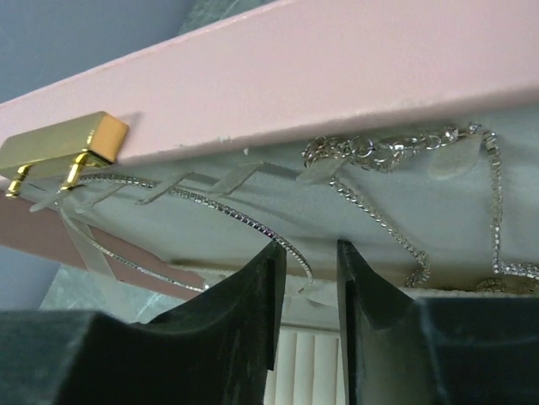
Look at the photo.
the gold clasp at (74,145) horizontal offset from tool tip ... left by 35 millimetres
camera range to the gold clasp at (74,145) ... 60 millimetres
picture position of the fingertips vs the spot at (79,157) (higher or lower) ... lower
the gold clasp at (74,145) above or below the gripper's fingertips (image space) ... above
